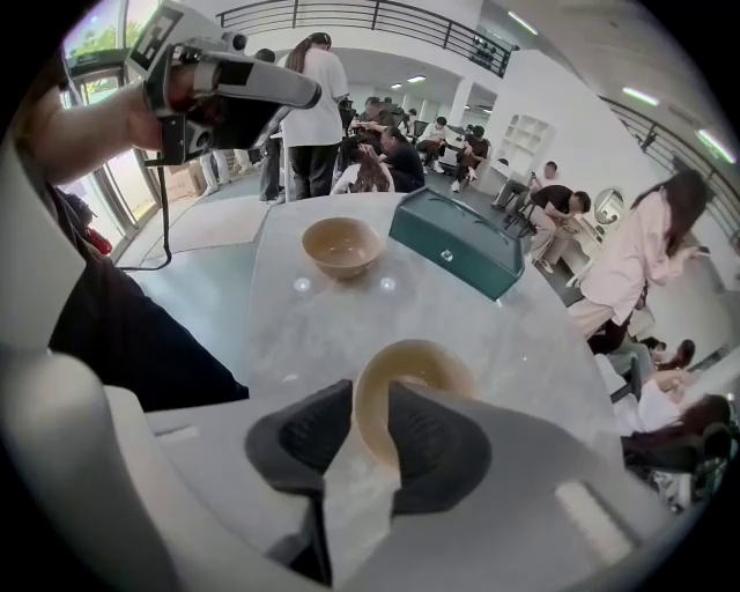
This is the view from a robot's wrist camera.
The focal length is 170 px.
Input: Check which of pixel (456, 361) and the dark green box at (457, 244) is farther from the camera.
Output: the dark green box at (457, 244)
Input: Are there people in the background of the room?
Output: Yes, several people are sitting and standing in the room.
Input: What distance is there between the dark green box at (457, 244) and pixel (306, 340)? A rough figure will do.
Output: ~280 millimetres
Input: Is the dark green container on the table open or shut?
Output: The dark green container looks shut.
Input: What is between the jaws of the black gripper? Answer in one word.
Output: Bowl
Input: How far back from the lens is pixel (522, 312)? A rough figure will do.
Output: ~288 millimetres
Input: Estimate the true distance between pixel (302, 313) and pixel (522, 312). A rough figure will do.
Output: ~408 millimetres
